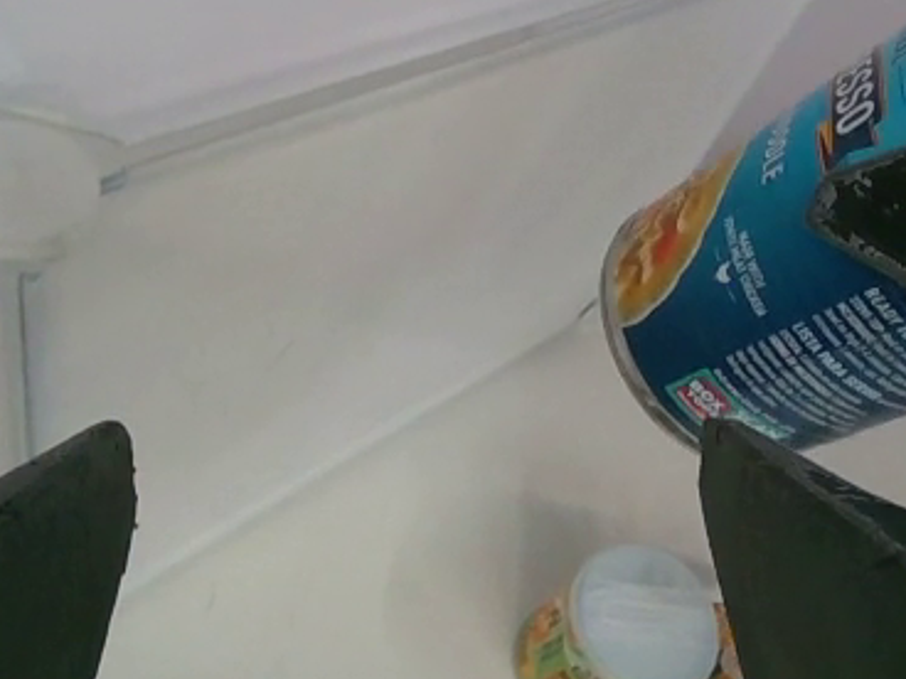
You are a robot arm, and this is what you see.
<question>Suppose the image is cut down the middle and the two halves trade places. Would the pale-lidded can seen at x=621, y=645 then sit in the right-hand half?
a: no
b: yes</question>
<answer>a: no</answer>
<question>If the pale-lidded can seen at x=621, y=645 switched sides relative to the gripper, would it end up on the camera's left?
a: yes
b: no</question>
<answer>a: yes</answer>
